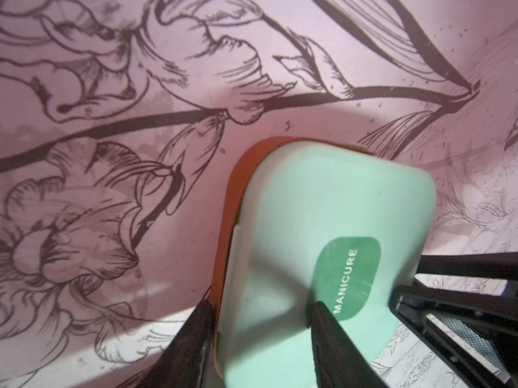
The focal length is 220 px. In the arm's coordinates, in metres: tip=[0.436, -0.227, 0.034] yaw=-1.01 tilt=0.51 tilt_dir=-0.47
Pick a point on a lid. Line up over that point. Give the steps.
Lid: at (326, 209)
Going straight down, the gripper lands at: (262, 313)
Offset right in the picture ≈ 0.020 m
Offset up in the picture ≈ 0.045 m
Picture right, in the arm's axes = (cos(yaw), sin(yaw)) = (cos(-1.01), sin(-1.01)) = (0.532, -0.847)
Picture up, in the arm's axes = (-sin(yaw), cos(yaw)) = (0.847, 0.532)
Move = offset right · picture right + offset up · picture up = 0.020 · (0.532, -0.847) + 0.045 · (0.847, 0.532) = (0.049, 0.007) m
Target = tip + move = (0.436, -0.227) + (0.049, 0.007) = (0.485, -0.220) m
Distance to move = √(0.049² + 0.007²) = 0.049 m
Lined up before moving (within 0.02 m)? 0.049 ≥ 0.02, so no
